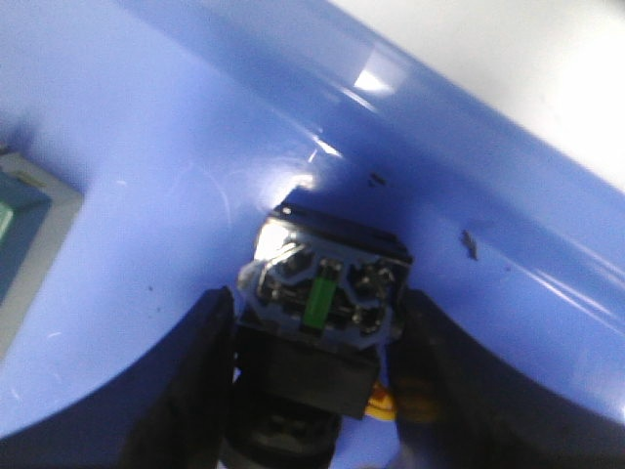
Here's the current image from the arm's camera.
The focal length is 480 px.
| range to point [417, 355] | 3.9 inches. |
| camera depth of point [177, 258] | 5.7 inches. |
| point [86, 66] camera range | 5.4 inches. |
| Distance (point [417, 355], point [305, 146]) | 2.6 inches. |
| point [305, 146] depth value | 5.4 inches. |
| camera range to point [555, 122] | 5.2 inches. |
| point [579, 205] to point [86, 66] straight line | 5.2 inches. |
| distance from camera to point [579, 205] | 4.3 inches. |
